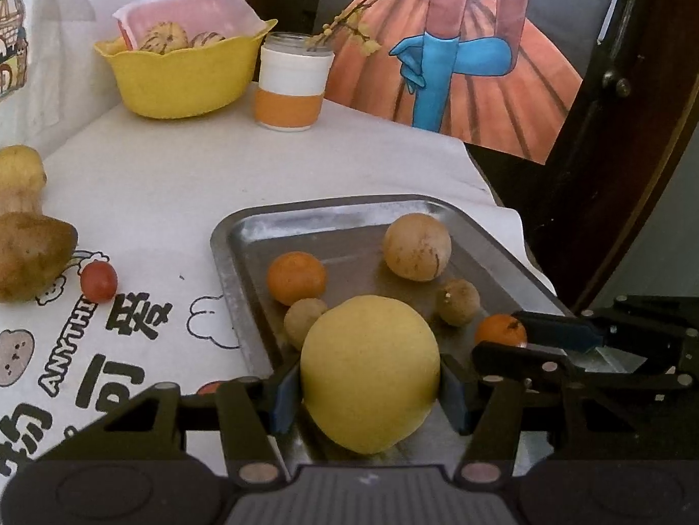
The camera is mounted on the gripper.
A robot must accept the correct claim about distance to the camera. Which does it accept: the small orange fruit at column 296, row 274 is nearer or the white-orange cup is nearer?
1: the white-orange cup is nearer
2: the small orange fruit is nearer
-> 2
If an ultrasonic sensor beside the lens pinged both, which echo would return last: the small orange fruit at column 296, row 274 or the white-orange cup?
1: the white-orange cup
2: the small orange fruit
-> 1
